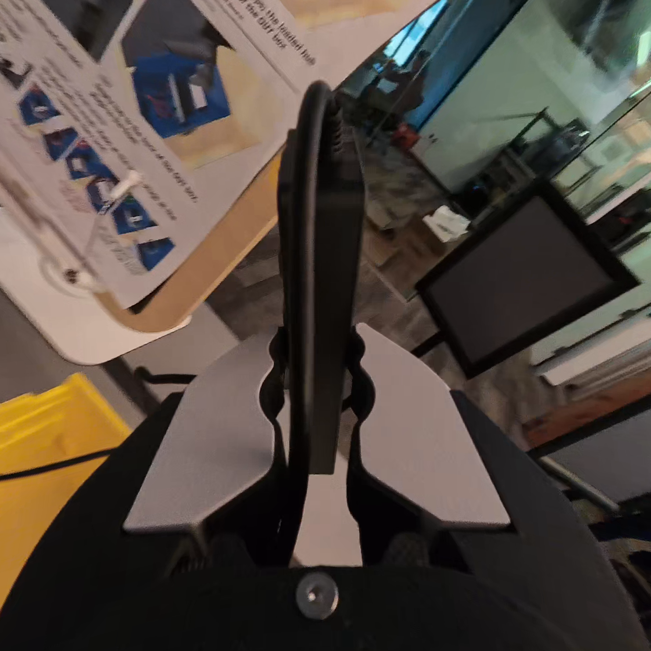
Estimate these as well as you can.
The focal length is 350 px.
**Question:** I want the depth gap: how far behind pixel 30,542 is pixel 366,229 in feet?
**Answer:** With pixel 30,542 set to zero depth, pixel 366,229 sits at 9.4 feet.

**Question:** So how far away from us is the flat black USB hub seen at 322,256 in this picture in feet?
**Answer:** In camera coordinates, the flat black USB hub seen at 322,256 has a depth of 0.3 feet.

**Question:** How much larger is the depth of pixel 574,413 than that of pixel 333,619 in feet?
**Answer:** The depth of pixel 574,413 exceeds that of pixel 333,619 by 7.7 feet.

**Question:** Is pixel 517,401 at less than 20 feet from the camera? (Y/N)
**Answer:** Y

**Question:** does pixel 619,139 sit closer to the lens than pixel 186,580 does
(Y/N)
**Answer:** N

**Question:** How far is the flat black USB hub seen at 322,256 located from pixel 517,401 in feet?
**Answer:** From the flat black USB hub seen at 322,256 to pixel 517,401 it is 11.0 feet.

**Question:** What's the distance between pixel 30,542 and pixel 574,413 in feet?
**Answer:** Straight-line distance, pixel 30,542 to pixel 574,413: 9.6 feet.

